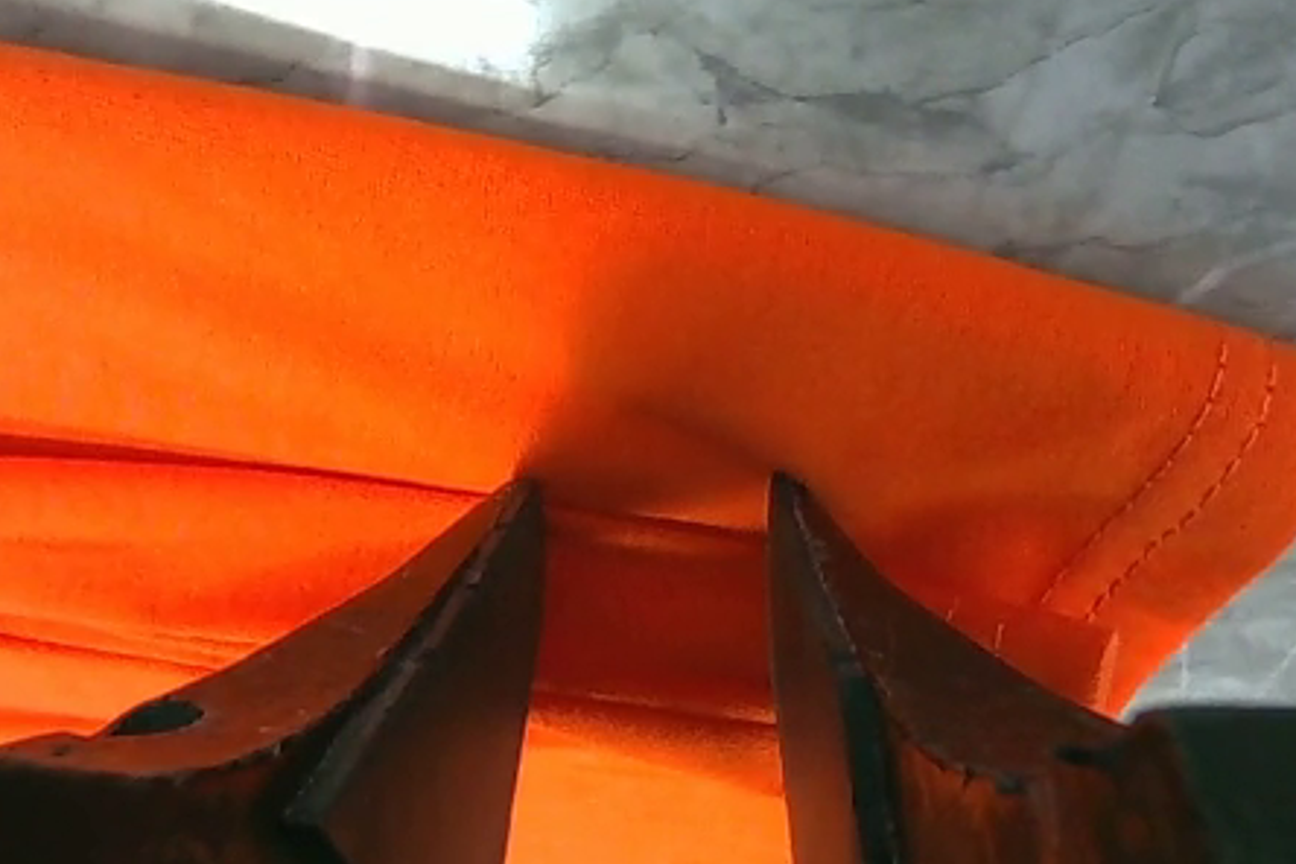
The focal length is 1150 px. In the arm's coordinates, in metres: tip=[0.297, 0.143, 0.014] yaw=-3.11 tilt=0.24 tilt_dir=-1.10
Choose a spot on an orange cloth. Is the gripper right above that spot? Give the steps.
Orange cloth: pixel (121, 360)
Spot straight below the gripper: (650, 510)
Error right in the picture ≈ -0.063 m
Error up in the picture ≈ 0.022 m
Picture right, in the arm's axes = (cos(yaw), sin(yaw)) = (cos(-3.11), sin(-3.11)) = (-1.000, -0.032)
Picture up, in the arm's axes = (-sin(yaw), cos(yaw)) = (0.032, -1.000)
Move = error right · picture right + error up · picture up = -0.063 · (-1.000, -0.032) + 0.022 · (0.032, -1.000) = (0.064, -0.020) m
New position = tip + move = (0.297, 0.143) + (0.064, -0.020) = (0.361, 0.123) m
Distance to move = √(0.064² + (-0.020)²) = 0.067 m
Lined up (within 0.02 m)? 0.067 ≥ 0.02, so no
